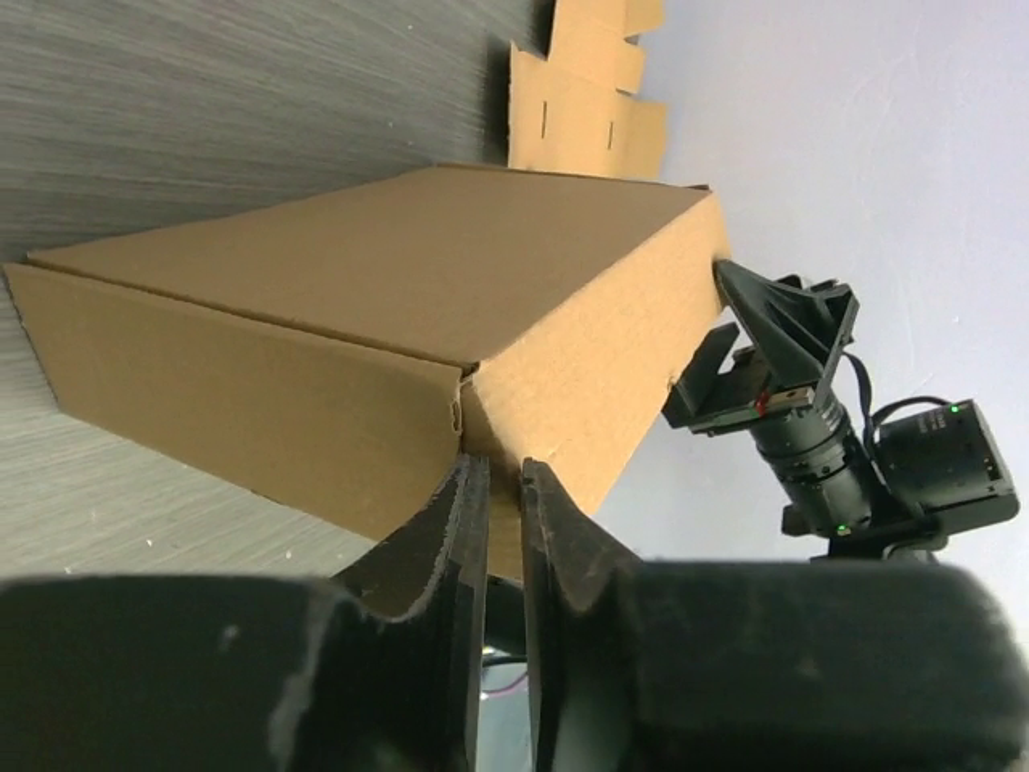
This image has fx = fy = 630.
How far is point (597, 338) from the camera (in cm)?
18.5
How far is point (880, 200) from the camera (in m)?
0.684
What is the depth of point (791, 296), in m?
0.358
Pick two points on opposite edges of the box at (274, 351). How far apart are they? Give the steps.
Real size ≈ 23.3 cm
Opposite edges: (25, 328), (667, 388)
Size in pixels = √((667 - 25)² + (388 - 328)²) = 645 px
